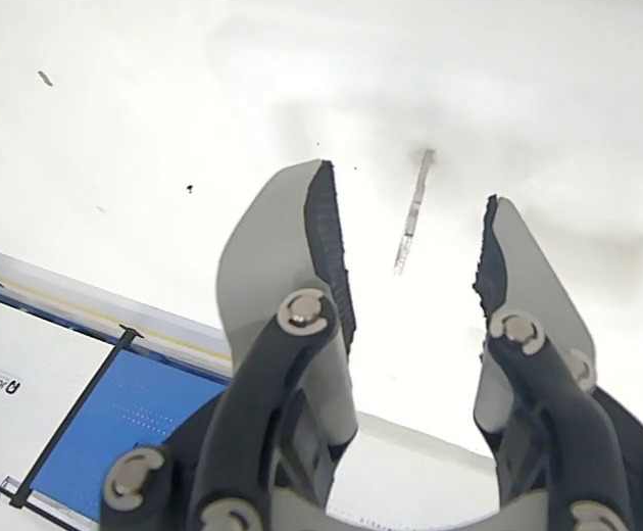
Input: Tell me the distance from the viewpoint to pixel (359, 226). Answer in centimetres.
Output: Close to 18.8 centimetres.
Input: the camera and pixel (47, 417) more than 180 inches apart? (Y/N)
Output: N
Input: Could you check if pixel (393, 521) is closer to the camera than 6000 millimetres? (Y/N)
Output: Y
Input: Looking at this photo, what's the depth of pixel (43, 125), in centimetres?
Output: Looks like 31.1 centimetres.
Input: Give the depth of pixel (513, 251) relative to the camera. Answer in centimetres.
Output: Roughly 10.7 centimetres.
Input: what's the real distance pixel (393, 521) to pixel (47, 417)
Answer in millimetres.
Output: It's about 2240 millimetres.
